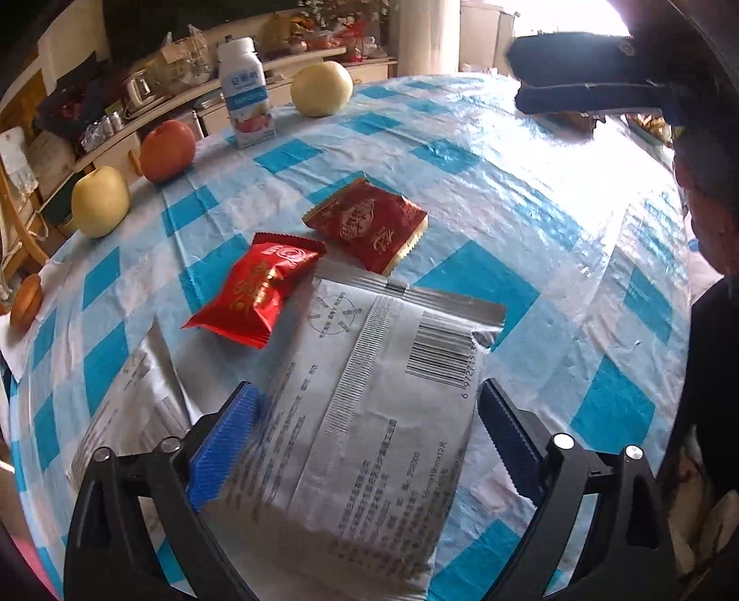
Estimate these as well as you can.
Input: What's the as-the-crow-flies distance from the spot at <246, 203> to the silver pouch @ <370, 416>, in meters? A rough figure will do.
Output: 0.19 m
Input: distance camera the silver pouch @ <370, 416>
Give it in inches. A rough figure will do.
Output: 4 in
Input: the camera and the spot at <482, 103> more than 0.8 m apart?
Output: Nope
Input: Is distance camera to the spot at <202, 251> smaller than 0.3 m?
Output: Yep
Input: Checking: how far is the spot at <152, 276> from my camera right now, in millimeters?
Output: 168 mm
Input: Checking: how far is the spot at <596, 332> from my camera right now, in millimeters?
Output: 133 mm
